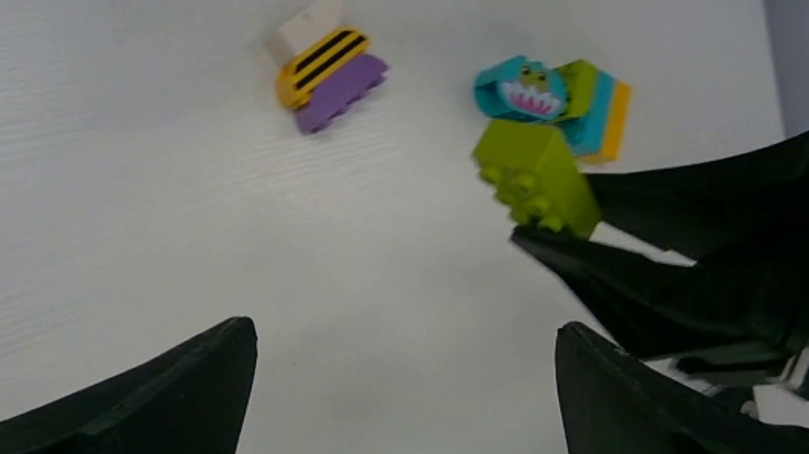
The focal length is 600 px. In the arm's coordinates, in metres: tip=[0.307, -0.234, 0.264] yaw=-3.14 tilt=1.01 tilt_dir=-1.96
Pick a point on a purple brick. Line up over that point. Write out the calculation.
Purple brick: at (363, 71)
Going straight down, the gripper lands at: (202, 297)
Offset right in the image ≈ 0.084 m
Offset up in the image ≈ 0.139 m
Image right, in the arm's axes = (cos(yaw), sin(yaw)) = (cos(-3.14), sin(-3.14)) = (-1.000, -0.002)
Image up, in the arm's axes = (-sin(yaw), cos(yaw)) = (0.002, -1.000)
Move = offset right × image right + offset up × image up = 0.084 × (-1.000, -0.002) + 0.139 × (0.002, -1.000) = (-0.084, -0.139) m
New position = tip + move = (0.307, -0.234) + (-0.084, -0.139) = (0.223, -0.373) m
Length of the move = √((-0.084)² + (-0.139)²) = 0.162 m
Lined up already (within 0.02 m)? 0.162 ≥ 0.02, so no
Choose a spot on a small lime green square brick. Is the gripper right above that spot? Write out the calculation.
Small lime green square brick: at (527, 161)
Going straight down, the gripper lands at: (202, 297)
Offset right in the image ≈ 0.073 m
Offset up in the image ≈ 0.056 m
Image right, in the arm's axes = (cos(yaw), sin(yaw)) = (cos(-3.14), sin(-3.14)) = (-1.000, -0.002)
Image up, in the arm's axes = (-sin(yaw), cos(yaw)) = (0.002, -1.000)
Move = offset right × image right + offset up × image up = 0.073 × (-1.000, -0.002) + 0.056 × (0.002, -1.000) = (-0.073, -0.056) m
New position = tip + move = (0.307, -0.234) + (-0.073, -0.056) = (0.234, -0.290) m
Length of the move = √((-0.073)² + (-0.056)²) = 0.092 m
Lined up (within 0.02 m)? 0.092 ≥ 0.02, so no
